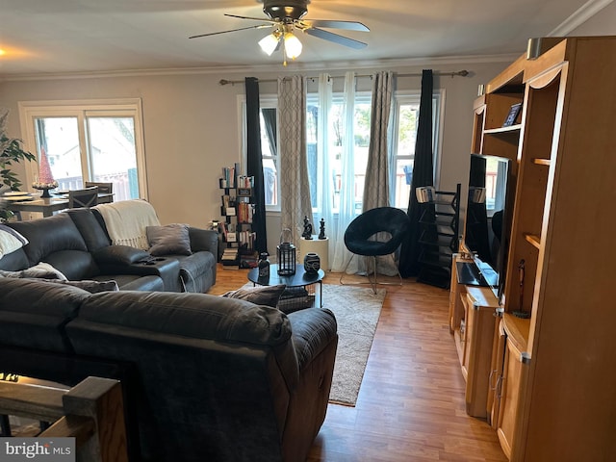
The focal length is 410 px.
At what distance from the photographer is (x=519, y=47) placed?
167 inches

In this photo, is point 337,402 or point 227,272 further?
point 227,272

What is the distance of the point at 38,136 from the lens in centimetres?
634

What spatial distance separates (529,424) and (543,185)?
114 centimetres

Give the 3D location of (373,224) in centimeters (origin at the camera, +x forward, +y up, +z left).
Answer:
(490, 7, -78)

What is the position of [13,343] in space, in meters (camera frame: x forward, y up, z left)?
(1.62, -0.44, 1.15)

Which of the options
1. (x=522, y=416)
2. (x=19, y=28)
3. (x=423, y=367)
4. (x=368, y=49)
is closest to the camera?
(x=522, y=416)

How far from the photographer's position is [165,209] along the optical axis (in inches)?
236

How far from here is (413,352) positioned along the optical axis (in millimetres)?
3191

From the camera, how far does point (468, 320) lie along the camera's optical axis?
2689mm

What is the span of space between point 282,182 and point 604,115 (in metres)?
4.05

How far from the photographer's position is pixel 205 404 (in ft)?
4.89

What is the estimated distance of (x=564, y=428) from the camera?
1841 millimetres

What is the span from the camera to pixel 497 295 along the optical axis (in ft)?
7.89

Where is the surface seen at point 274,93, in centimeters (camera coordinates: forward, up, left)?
(530, 176, 43)

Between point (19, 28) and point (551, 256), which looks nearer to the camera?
point (551, 256)

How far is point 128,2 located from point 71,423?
2.94 metres

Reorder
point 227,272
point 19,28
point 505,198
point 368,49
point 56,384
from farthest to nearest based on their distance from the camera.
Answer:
point 227,272 > point 368,49 > point 19,28 > point 505,198 > point 56,384

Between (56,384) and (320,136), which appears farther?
(320,136)

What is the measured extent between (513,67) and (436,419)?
6.87 feet

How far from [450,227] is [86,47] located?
173 inches

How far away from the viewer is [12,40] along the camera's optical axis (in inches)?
161

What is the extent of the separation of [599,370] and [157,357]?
1809 millimetres
